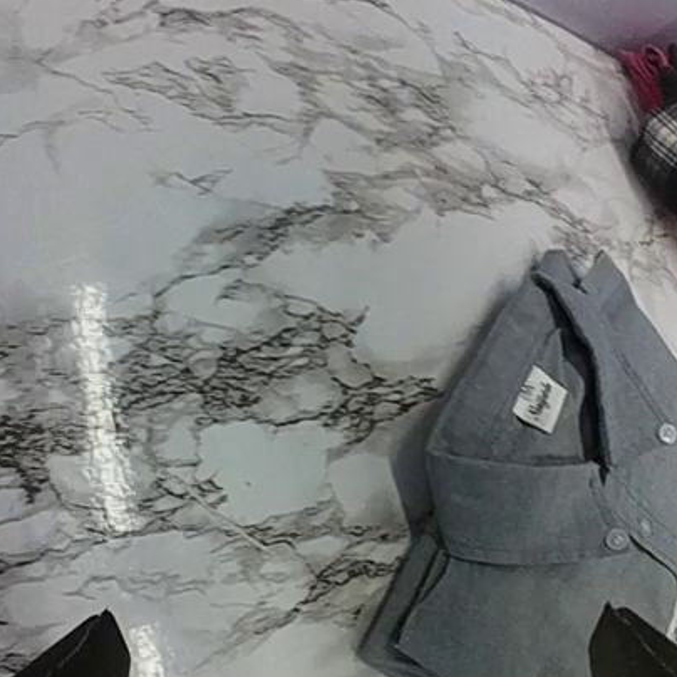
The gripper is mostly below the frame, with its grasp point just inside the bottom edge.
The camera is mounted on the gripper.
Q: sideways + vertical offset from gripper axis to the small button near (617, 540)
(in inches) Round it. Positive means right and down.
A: +6, +5
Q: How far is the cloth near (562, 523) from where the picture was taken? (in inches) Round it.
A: 10
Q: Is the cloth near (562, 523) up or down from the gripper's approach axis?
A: down
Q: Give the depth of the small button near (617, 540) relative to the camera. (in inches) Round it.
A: 11
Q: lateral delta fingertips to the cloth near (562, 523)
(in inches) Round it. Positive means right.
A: +4
